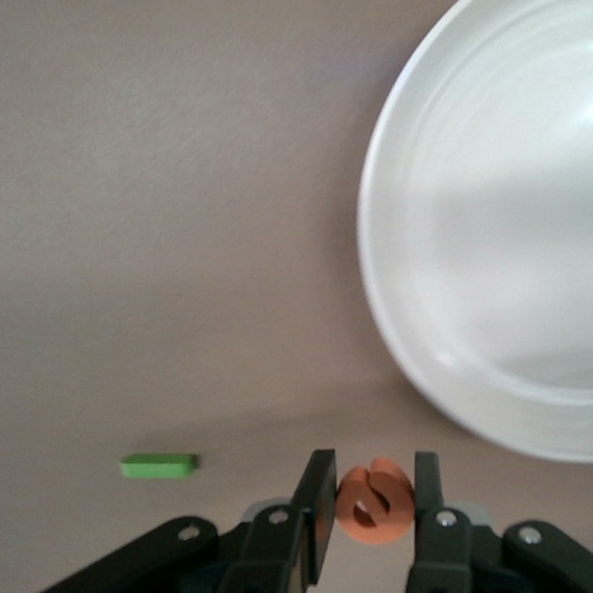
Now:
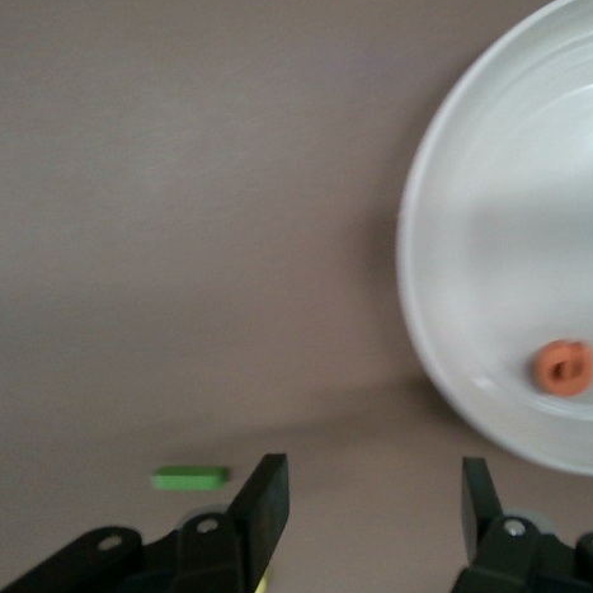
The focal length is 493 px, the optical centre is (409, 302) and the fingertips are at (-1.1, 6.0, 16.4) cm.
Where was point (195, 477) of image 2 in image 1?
[164, 464]
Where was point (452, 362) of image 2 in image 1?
[418, 347]
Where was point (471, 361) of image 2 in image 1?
[438, 345]
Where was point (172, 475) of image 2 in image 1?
[139, 463]
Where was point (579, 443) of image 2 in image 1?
[552, 428]
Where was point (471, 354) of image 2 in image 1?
[438, 338]
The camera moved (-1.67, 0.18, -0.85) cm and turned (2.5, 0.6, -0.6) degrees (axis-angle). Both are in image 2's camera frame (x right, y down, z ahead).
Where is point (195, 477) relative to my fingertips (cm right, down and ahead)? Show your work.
Same point in image 1: (164, 464)
Lens distortion: small
Without the rotation = (164, 464) rotated by (-2.5, -0.6, 0.6) degrees = (152, 486)
Parallax in x = 152 − 195 = -43 px
Pixels from centre = 152 − 409 = -257 px
Depth = (focal length × move right − pixels from centre × move ahead) / parallax = (493 × (-1.67) − (-257) × (-0.85)) / (-43) = (-823.31 − 218.45) / (-43) = -1041.76 / (-43) = 24.2 cm
Right of the camera = (x − centre x) × depth / focal length = (195 − 409) × 24.2 / 493 = -10.5 cm
Down from the camera = (y − centre y) × depth / focal length = (477 − 302) × 24.2 / 493 = 8.6 cm
From the fingertips = (right, down, depth) − fingertips = (-10.5, 8.6, 24.2) − (-1.1, 6.0, 16.4) = (-9.4, 2.6, 7.8) cm
If I closed now, would that point be between the fingertips? no
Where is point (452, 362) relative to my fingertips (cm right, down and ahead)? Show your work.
Same point in image 1: (418, 347)
Lens distortion: small
Without the rotation = (418, 347) rotated by (-2.5, -0.6, 0.6) degrees = (412, 369)
Parallax in x = 412 − 452 = -40 px
Pixels from centre = 412 − 409 = 3 px
Depth = (focal length × move right − pixels from centre × move ahead) / parallax = (493 × (-1.67) − 3 × (-0.85)) / (-40) = (-823.31 − (-2.55)) / (-40) = -820.76 / (-40) = 20.5 cm
Right of the camera = (x − centre x) × depth / focal length = (452 − 409) × 20.5 / 493 = 1.8 cm
Down from the camera = (y − centre y) × depth / focal length = (362 − 302) × 20.5 / 493 = 2.5 cm
From the fingertips = (right, down, depth) − fingertips = (1.8, 2.5, 20.5) − (-1.1, 6.0, 16.4) = (2.9, -3.5, 4.1) cm
If I closed now, would that point be between the fingertips? no
